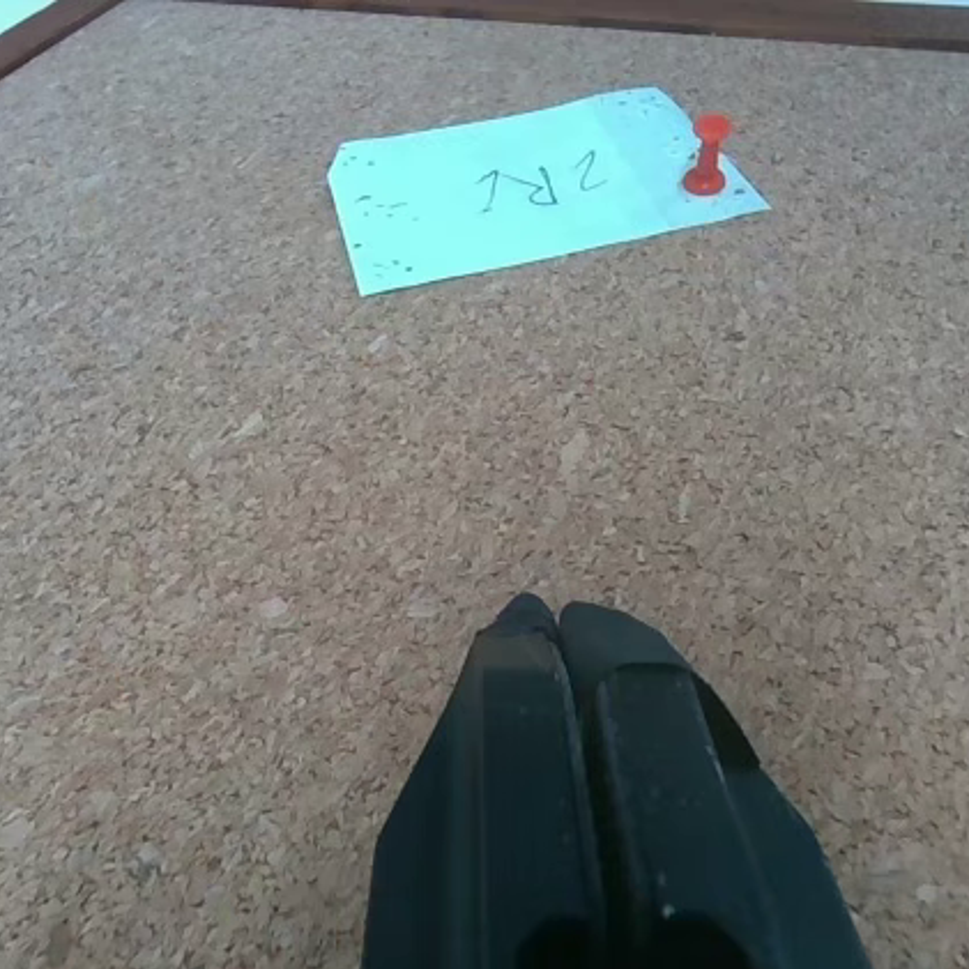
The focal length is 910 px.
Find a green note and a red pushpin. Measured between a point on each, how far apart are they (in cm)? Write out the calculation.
Green note: at (521, 189), depth ≈ 17.4 cm
Red pushpin: at (707, 157), depth ≈ 16.5 cm
Gap across the image ≈ 3.4 cm
Depth gap = 17.4 - 16.5 = 0.9 cm
Straight-line distance = √(gap across the image² + depth gap²) = √(3.4² + 0.9²) = 3.5 cm
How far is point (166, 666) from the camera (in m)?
0.110
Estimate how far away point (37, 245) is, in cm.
17.8
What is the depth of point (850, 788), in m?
0.093
